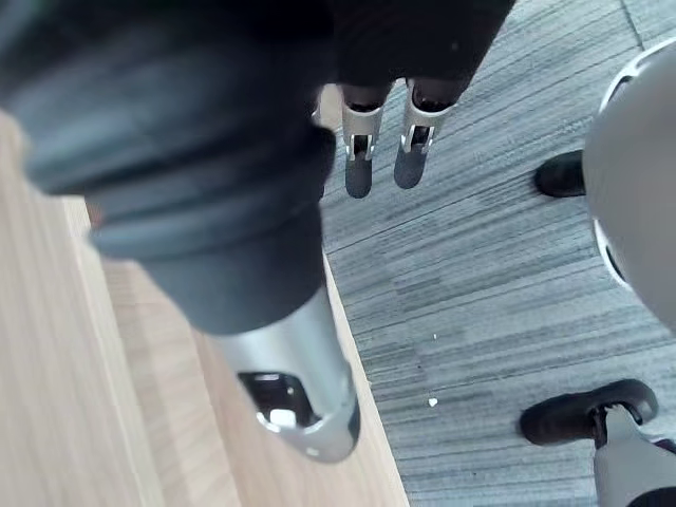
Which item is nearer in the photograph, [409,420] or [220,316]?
[220,316]

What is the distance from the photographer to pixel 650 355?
467mm

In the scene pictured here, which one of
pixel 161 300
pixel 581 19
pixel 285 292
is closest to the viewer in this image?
pixel 285 292

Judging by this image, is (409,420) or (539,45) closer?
(539,45)

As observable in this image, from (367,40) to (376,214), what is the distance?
0.587 m

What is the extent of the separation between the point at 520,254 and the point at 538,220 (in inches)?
2.39

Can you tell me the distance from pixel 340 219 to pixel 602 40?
50.5 cm

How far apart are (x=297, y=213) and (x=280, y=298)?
0.016 m

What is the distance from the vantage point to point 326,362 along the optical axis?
0.276 feet

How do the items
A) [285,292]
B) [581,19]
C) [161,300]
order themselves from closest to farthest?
[285,292], [581,19], [161,300]

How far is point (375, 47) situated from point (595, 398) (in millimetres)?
625

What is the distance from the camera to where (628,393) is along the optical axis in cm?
46.2

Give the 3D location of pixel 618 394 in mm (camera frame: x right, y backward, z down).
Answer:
(429, -468, 190)

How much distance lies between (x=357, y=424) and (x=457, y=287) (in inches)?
20.51

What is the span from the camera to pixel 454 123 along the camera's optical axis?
0.568 meters

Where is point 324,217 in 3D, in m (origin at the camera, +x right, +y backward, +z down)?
(-0.010, -0.687, -0.107)

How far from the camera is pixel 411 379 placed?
2.035 feet

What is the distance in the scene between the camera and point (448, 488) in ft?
1.958

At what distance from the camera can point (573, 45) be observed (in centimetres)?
49.1

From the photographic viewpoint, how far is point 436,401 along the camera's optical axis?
601 mm

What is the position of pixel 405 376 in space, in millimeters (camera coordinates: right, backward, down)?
(148, -625, 216)

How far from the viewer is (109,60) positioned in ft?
0.157

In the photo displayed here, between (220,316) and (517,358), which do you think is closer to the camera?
(220,316)
